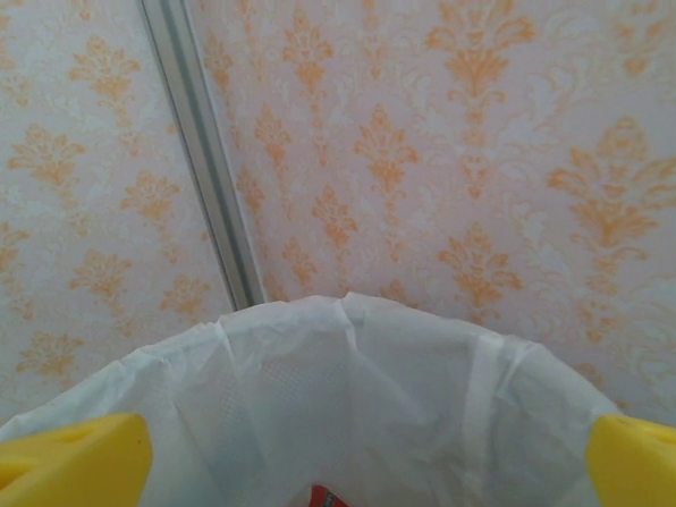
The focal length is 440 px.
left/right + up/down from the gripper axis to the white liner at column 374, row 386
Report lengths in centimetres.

right: 0.4 cm, down: 8.9 cm

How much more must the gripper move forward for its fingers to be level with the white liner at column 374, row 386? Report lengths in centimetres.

11.8 cm

